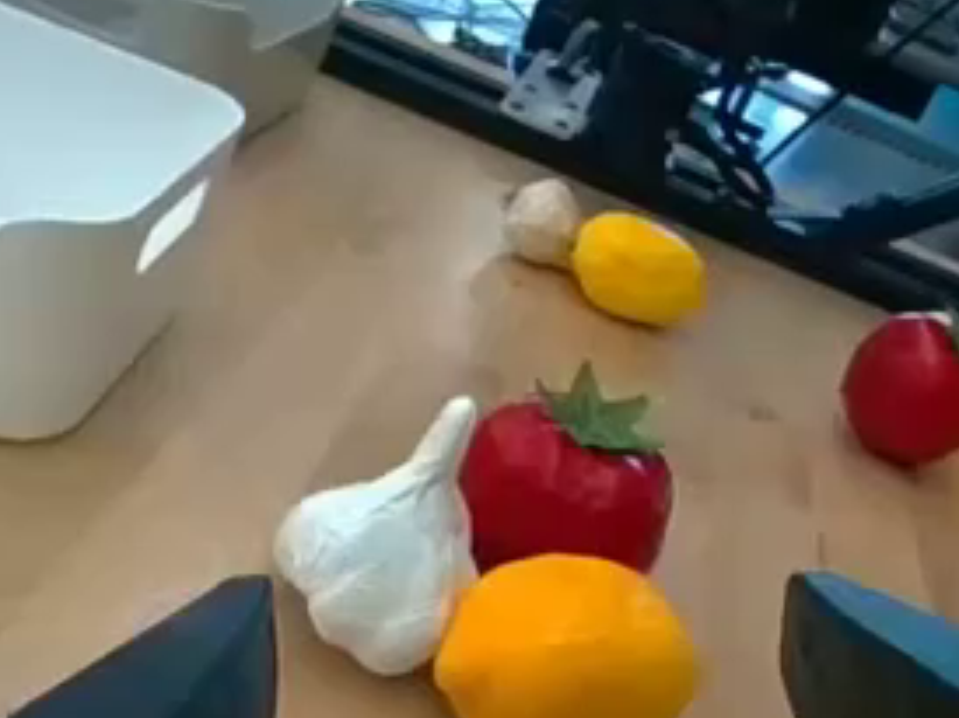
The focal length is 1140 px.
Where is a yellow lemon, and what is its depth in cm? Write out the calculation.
Location: (565, 663)
Edges: (439, 660), (698, 660)
Span in the image = 698 - 439 = 259 px
Real span ≈ 6.9 cm
Distance = focal length * real span / span in the image = 1140 * 6.9 / 259 = 30.4 cm
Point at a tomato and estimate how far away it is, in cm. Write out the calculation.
Location: (922, 383)
Edges: (888, 323), (950, 449)
Span in the image = sqrt((950 - 888)^2 + (449 - 323)^2) = 140 px
Real span ≈ 6.3 cm
Distance = focal length * real span / span in the image = 1140 * 6.3 / 140 = 51.3 cm
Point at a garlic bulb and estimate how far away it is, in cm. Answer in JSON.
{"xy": [369, 544], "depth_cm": 30.1}
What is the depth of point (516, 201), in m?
0.57
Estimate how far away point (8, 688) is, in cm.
27.1
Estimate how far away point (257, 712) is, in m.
0.10
